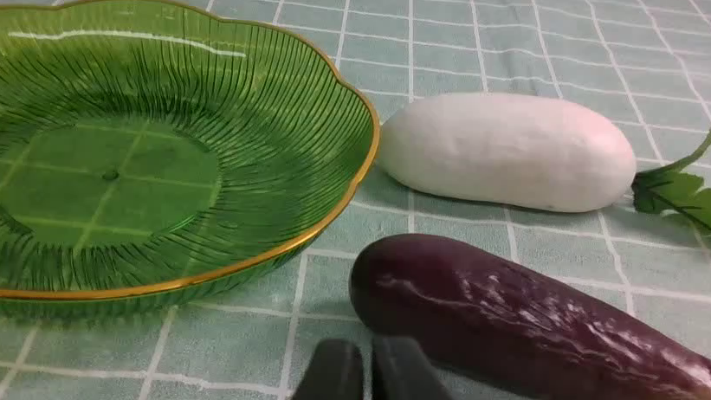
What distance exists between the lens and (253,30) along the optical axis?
0.447m

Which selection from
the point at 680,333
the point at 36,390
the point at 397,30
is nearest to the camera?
the point at 36,390

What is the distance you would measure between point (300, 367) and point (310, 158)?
0.453ft

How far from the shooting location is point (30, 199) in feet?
1.174

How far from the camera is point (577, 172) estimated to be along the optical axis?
0.383m

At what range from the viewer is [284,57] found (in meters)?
0.438

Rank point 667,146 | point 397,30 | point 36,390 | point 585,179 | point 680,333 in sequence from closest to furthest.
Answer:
point 36,390 < point 680,333 < point 585,179 < point 667,146 < point 397,30

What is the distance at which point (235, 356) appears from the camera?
28.1cm

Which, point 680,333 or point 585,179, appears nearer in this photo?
point 680,333

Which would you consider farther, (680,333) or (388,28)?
(388,28)

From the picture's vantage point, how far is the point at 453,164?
15.07 inches

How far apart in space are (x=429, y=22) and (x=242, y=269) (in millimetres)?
350

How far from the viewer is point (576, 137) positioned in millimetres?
380

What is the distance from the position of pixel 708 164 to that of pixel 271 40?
0.856 ft

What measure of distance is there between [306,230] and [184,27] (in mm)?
198

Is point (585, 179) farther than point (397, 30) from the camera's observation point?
No

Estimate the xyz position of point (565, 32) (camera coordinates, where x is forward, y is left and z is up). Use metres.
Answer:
(0.595, -0.158, 0.127)

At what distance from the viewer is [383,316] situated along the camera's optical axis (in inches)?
11.33

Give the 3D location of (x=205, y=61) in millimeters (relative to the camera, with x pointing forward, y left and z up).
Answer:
(446, 85, 79)

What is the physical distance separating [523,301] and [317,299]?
0.298 feet

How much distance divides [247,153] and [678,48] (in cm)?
35.9

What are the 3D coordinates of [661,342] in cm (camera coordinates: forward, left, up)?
(27.5, -10.6, -4.9)

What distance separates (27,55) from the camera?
0.423 metres
